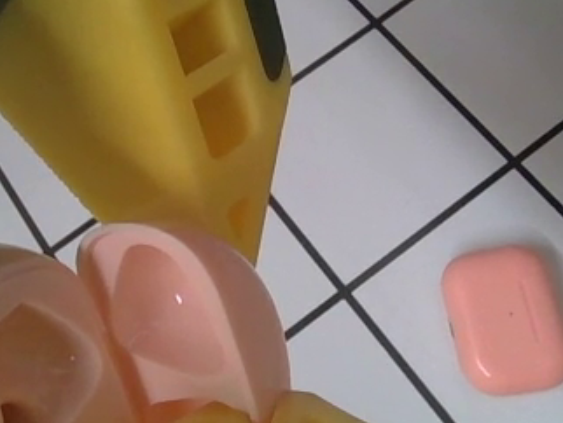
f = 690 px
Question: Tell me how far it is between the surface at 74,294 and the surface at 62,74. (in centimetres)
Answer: 3.5 centimetres.

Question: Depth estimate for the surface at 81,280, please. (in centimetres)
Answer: 8.5 centimetres.

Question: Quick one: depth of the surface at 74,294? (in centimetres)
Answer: 8.4 centimetres.

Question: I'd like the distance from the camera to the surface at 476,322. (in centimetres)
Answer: 28.3 centimetres.

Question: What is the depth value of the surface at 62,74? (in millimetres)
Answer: 100 millimetres.

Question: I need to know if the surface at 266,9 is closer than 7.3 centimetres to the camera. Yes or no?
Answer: No.

